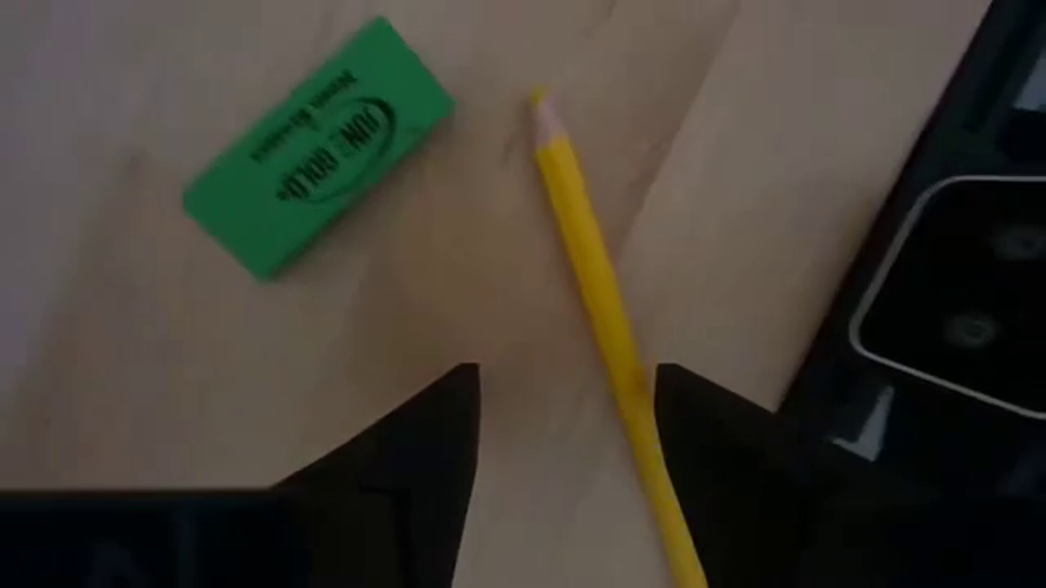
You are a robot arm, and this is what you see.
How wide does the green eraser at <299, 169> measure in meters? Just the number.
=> 0.021
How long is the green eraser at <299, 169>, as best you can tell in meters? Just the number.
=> 0.049
